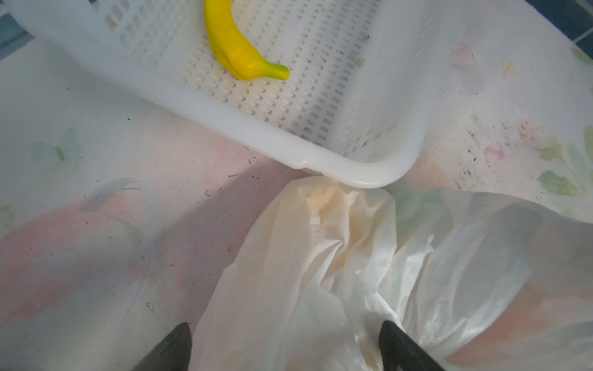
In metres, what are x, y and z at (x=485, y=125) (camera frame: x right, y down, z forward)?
(0.231, -0.067, 0.285)

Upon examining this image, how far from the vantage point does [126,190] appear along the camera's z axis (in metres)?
0.203

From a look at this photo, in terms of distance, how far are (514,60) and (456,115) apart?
129 mm

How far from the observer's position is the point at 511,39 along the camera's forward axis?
0.328 metres

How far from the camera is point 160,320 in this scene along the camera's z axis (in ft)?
0.589

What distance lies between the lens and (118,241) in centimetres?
19.1

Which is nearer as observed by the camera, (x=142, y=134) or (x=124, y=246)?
(x=124, y=246)

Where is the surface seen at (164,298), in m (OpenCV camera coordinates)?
(-0.120, 0.096, 0.184)

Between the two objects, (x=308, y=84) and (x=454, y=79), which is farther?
(x=454, y=79)

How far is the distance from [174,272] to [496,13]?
0.513 meters

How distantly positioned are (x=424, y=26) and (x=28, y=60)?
38.0 centimetres

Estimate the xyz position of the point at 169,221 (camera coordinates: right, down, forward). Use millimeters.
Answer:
(-123, 32, 202)

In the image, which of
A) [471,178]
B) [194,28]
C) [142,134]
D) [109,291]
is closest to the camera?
[109,291]

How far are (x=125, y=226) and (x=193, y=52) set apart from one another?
0.596 ft

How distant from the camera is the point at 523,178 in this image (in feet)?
0.899

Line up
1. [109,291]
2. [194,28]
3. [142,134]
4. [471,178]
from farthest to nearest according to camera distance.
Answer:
[471,178] > [194,28] > [142,134] > [109,291]

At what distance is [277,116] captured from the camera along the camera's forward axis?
235 mm

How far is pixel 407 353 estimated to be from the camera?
71 millimetres

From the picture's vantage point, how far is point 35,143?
0.202 meters

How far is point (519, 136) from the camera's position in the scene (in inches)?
11.38

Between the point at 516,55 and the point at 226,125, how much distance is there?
0.411 metres

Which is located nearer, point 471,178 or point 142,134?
point 142,134

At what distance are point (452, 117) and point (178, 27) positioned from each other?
32.3 cm
